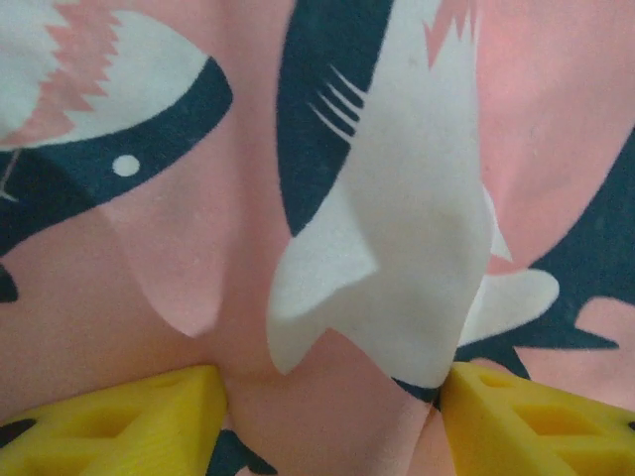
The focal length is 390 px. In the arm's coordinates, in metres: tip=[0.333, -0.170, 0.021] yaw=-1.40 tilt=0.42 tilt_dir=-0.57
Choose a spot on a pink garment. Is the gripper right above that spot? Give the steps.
Pink garment: at (184, 267)
Going straight down, the gripper lands at: (327, 384)
Gap right in the image ≈ -0.030 m
Gap up in the image ≈ 0.032 m
Image right, in the arm's axes = (cos(yaw), sin(yaw)) = (cos(-1.40), sin(-1.40)) = (0.170, -0.985)
Image up, in the arm's axes = (-sin(yaw), cos(yaw)) = (0.985, 0.170)
Move = gap right × image right + gap up × image up = -0.030 × (0.170, -0.985) + 0.032 × (0.985, 0.170) = (0.026, 0.035) m
New position = tip + move = (0.333, -0.170) + (0.026, 0.035) = (0.359, -0.135) m
Distance to move = √(0.026² + 0.035²) = 0.044 m
Lined up (within 0.02 m)? 0.044 ≥ 0.02, so no
